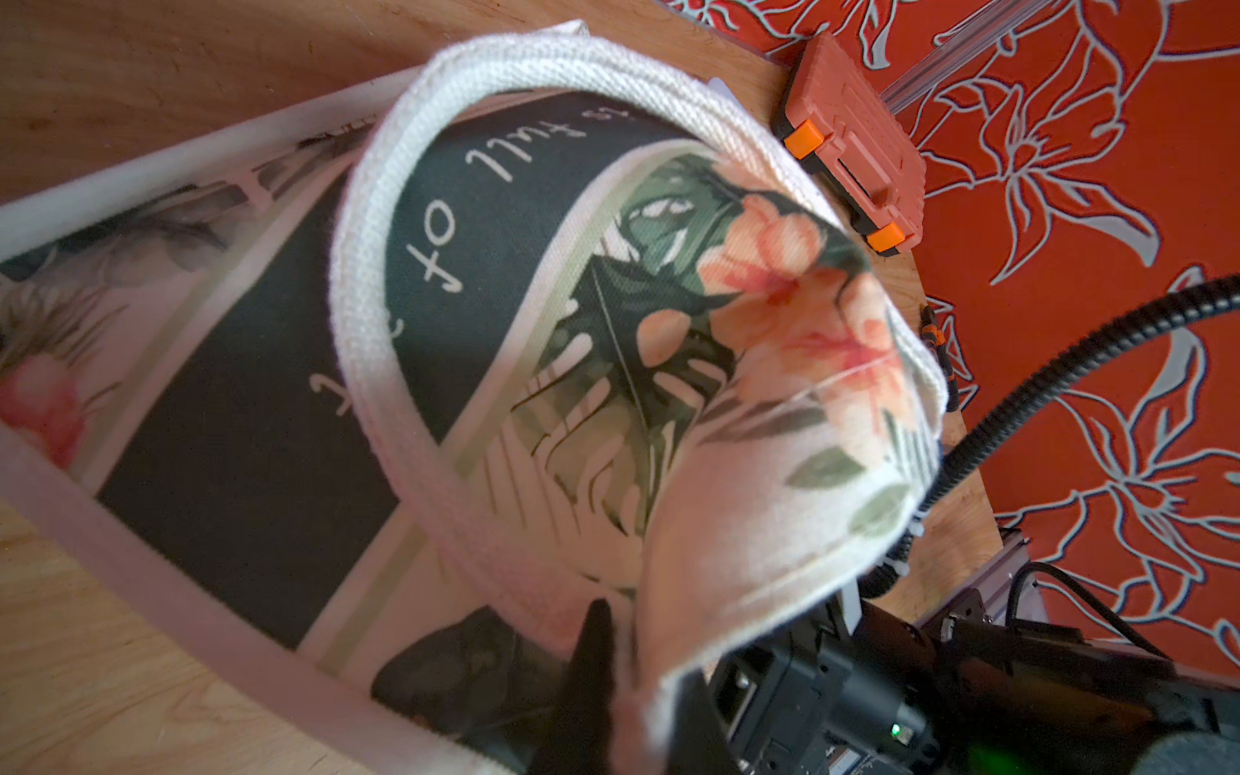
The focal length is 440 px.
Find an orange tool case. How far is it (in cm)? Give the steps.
Position in the image: (837, 127)
Edge pixels: (793, 73), (922, 223)
Span in the image = √((922 − 793)² + (223 − 73)²) = 198 px
Actual span ≈ 26.7 cm
Distance from the camera = focal length × actual span / span in the image = 440 × 26.7 / 198 = 59.3 cm
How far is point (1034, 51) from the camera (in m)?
0.65
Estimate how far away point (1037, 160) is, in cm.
65.3
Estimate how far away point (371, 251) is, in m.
0.12
